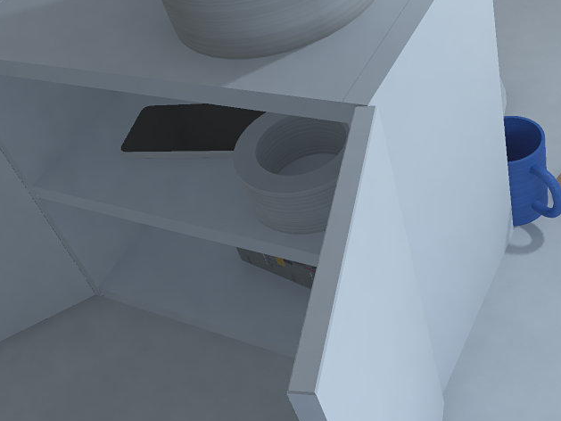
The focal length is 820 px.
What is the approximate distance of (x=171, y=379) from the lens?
819mm

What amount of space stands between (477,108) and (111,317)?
0.461m

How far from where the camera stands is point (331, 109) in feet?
1.675

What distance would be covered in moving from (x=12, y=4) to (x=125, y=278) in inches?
12.99

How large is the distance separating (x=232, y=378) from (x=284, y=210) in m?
0.234

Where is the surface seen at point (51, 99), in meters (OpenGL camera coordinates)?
(-0.227, 0.110, -0.803)

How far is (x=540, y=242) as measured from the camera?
823 mm

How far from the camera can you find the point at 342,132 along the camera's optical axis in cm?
68.3

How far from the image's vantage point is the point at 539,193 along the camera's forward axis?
823mm

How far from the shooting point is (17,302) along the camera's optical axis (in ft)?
2.918

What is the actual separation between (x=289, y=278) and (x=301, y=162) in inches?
6.59

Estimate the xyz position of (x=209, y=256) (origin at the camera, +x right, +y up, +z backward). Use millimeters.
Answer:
(-79, -51, -902)

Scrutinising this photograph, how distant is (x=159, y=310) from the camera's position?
2.875 ft

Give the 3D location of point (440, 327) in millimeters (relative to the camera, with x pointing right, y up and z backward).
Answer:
(133, -98, -692)

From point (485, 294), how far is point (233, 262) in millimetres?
265

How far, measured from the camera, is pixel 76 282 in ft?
2.966

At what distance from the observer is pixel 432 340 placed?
2.231 feet
